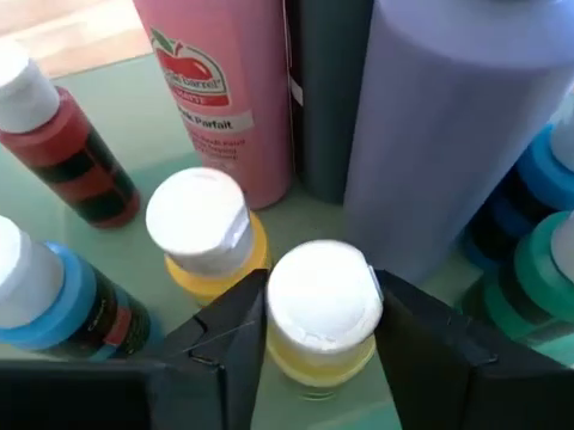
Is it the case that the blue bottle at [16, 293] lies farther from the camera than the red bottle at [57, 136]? No
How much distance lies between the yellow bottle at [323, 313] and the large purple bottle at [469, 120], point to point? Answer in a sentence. My estimate is 54 mm.
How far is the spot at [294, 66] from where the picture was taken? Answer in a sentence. It's about 148 mm away.
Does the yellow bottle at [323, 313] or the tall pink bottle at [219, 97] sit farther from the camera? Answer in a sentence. The tall pink bottle is further.
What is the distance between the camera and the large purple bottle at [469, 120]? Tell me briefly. 87 mm, roughly.
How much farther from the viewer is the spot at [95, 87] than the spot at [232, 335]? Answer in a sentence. The gap is 208 mm.
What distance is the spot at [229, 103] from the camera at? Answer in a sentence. The spot at [229, 103] sits about 144 mm away.
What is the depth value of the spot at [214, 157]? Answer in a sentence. I'd estimate 175 mm.
